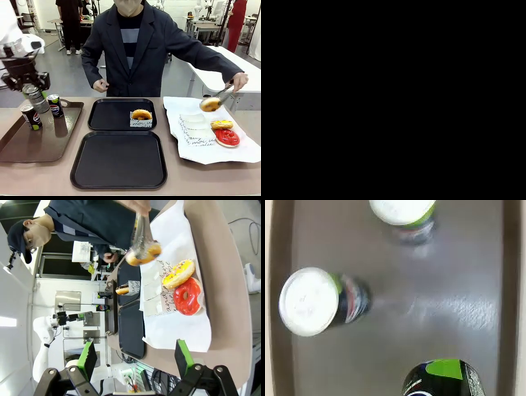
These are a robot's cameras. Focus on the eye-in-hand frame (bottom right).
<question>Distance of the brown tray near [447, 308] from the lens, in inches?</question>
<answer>~14.4 in</answer>
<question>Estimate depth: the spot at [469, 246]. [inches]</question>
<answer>~14.2 in</answer>
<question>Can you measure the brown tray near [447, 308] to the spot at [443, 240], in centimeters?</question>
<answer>~7.8 cm</answer>
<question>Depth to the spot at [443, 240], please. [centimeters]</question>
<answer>~36.5 cm</answer>
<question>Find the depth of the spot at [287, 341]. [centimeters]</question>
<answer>~38.8 cm</answer>
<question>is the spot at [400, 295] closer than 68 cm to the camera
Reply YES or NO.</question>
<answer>YES</answer>
